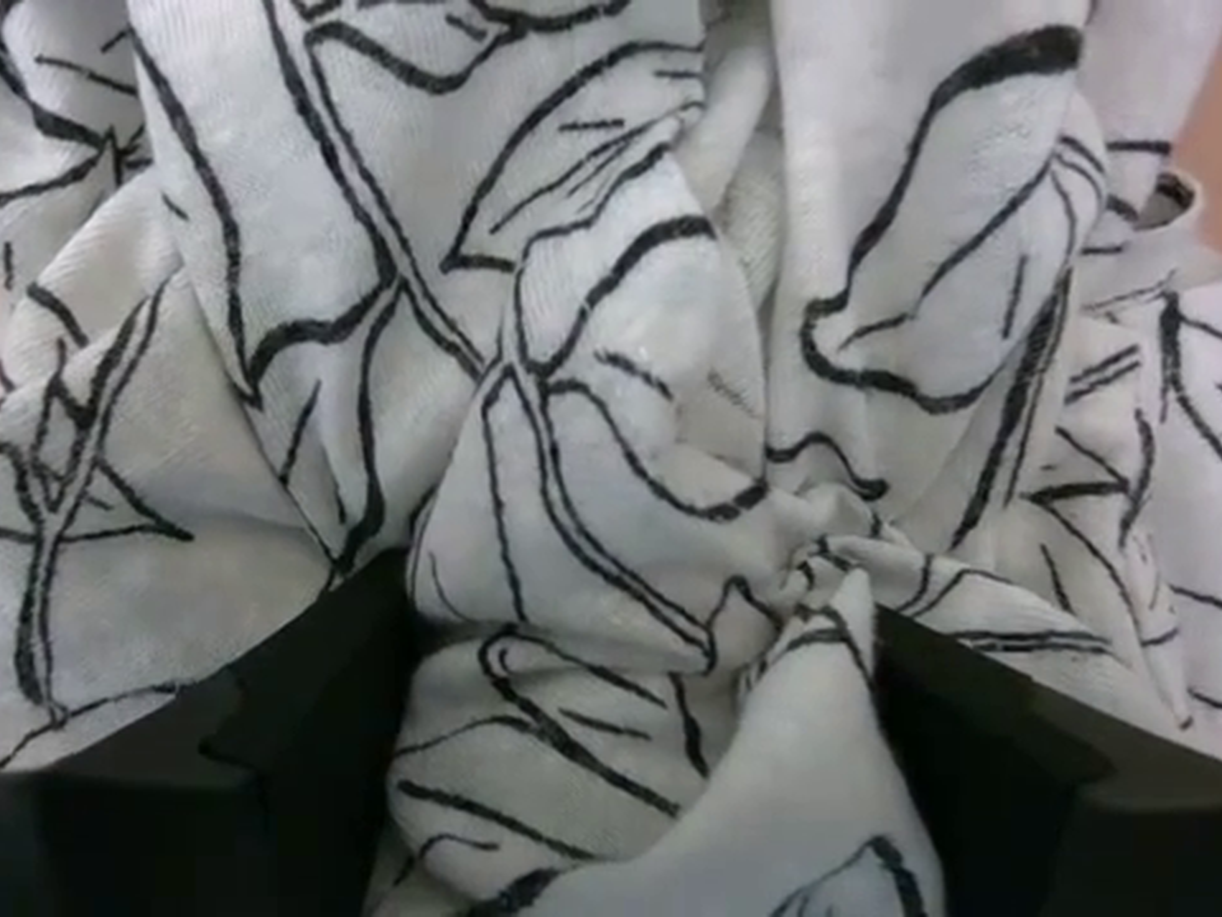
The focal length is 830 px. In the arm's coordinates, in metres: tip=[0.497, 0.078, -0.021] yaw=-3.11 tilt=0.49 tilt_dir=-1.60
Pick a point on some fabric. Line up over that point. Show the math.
Fabric: pixel (688, 306)
Going straight down, the gripper lands at: (602, 603)
Error right in the image ≈ 0.004 m
Error up in the image ≈ 0.030 m
Image right, in the arm's axes = (cos(yaw), sin(yaw)) = (cos(-3.11), sin(-3.11)) = (-1.000, -0.032)
Image up, in the arm's axes = (-sin(yaw), cos(yaw)) = (0.032, -1.000)
Move = error right × image right + error up × image up = 0.004 × (-1.000, -0.032) + 0.030 × (0.032, -1.000) = (-0.003, -0.030) m
Goal = tip + move = (0.497, 0.078) + (-0.003, -0.030) = (0.494, 0.048) m
Distance to move = √((-0.003)² + (-0.030)²) = 0.030 m
Lined up before the move (within 0.02 m)? 0.030 ≥ 0.02, so no
